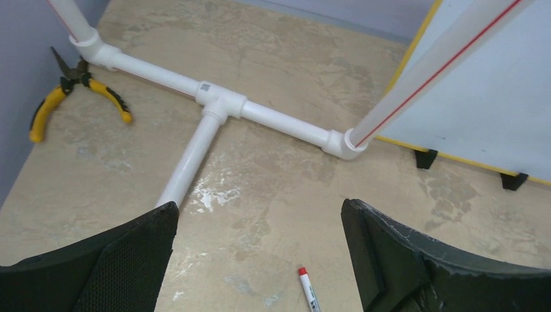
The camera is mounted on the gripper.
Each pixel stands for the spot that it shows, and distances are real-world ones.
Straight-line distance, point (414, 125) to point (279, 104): 19 centimeters.
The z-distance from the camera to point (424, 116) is 37 centimeters.
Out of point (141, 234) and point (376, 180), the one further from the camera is point (376, 180).
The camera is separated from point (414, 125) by 38 centimeters.
